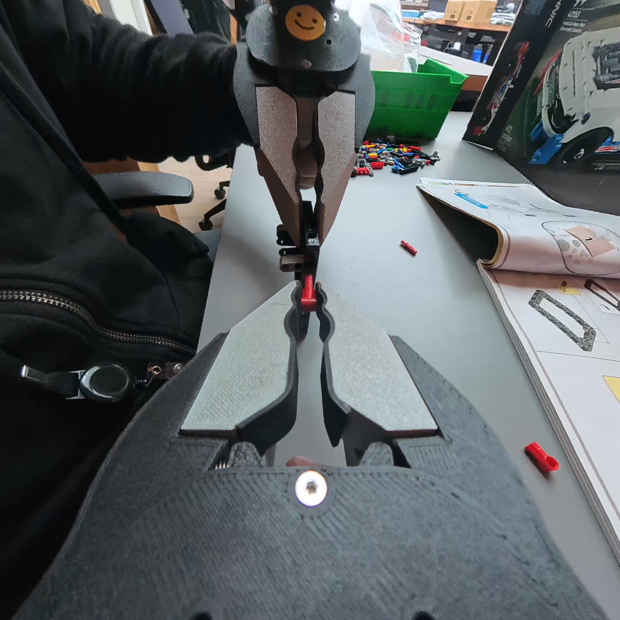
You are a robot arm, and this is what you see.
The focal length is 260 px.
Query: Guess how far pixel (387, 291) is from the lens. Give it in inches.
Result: around 10 inches
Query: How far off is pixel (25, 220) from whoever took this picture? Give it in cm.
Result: around 18 centimeters
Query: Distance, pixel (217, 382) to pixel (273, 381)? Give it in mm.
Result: around 16 millimeters
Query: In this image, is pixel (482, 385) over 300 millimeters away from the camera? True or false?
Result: false
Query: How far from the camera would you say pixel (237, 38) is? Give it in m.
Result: around 2.68 meters
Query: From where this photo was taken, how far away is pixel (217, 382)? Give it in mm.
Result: around 76 millimeters
